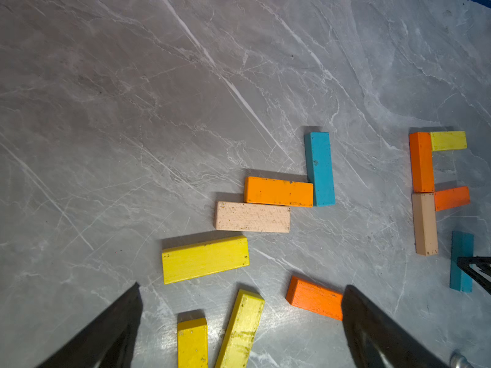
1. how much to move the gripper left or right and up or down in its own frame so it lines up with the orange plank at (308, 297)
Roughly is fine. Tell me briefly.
It's 8 cm right and 14 cm down.
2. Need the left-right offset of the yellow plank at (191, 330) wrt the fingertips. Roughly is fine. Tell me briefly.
5 cm left, more or less.
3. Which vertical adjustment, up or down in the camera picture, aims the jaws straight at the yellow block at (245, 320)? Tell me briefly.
That's a move down.
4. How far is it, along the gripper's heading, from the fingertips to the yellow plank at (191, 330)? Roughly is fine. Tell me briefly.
Still 6 cm.
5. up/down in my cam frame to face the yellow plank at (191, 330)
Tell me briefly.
Camera frame says down.
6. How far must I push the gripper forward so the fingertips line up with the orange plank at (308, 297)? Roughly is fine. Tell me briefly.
Something like 10 cm.
